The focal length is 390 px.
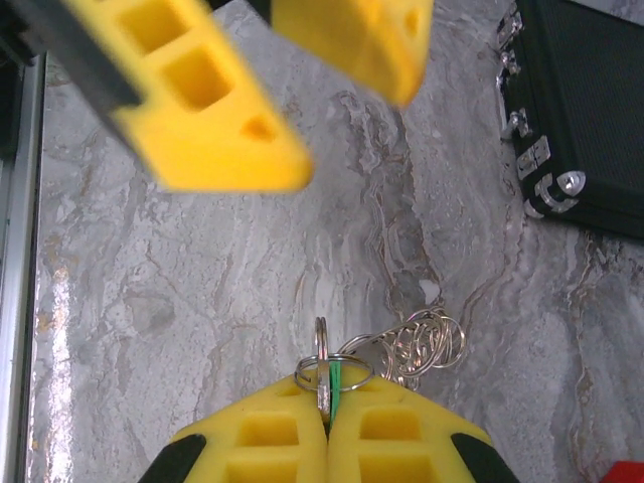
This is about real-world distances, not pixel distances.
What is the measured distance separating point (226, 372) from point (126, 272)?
10.3 cm

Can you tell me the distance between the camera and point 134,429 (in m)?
0.243

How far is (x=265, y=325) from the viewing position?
0.290 meters

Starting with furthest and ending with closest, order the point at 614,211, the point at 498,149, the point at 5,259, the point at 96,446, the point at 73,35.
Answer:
the point at 498,149 → the point at 614,211 → the point at 5,259 → the point at 96,446 → the point at 73,35

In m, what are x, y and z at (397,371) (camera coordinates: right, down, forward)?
(0.057, 0.099, 0.297)

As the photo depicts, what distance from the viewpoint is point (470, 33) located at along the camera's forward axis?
514 mm

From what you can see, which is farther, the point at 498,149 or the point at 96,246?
the point at 498,149

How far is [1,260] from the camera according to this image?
270 mm

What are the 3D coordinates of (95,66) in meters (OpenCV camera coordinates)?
(-0.039, -0.030, 0.067)

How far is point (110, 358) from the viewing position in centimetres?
25.7

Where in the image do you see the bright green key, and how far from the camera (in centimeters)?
[335,381], 8.3 centimeters

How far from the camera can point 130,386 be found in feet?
0.829

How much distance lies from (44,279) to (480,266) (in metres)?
0.347

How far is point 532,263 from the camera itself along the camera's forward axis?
0.372m

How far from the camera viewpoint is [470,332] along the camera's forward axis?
32.5 cm

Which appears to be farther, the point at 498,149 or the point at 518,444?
the point at 498,149

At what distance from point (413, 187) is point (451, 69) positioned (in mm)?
193

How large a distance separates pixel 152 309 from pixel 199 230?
0.070 m
